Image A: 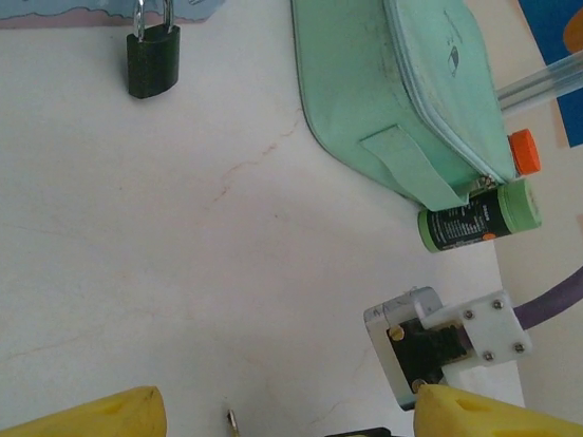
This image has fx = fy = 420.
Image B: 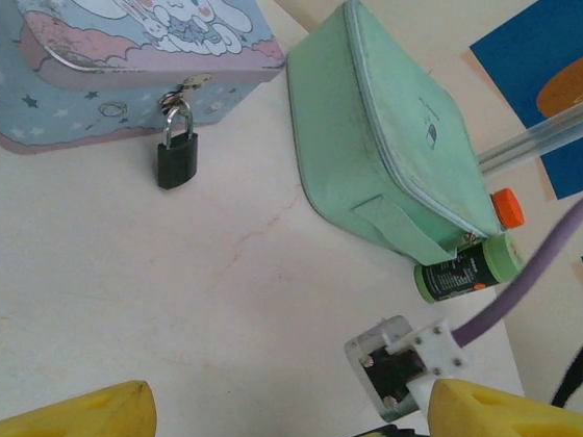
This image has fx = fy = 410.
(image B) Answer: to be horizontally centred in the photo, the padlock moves right.
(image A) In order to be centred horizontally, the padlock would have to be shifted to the right.
